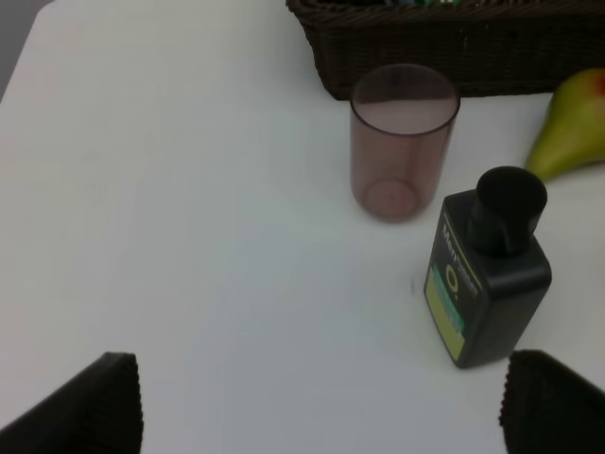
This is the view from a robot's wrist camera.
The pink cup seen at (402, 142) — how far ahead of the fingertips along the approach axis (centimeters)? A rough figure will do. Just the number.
23
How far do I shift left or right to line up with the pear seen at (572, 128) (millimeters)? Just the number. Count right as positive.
180
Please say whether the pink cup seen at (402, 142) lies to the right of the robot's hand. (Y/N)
Y
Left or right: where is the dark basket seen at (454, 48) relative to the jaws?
right
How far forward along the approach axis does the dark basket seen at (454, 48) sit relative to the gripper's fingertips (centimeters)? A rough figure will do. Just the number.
34
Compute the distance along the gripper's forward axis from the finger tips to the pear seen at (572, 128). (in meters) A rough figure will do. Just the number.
0.29
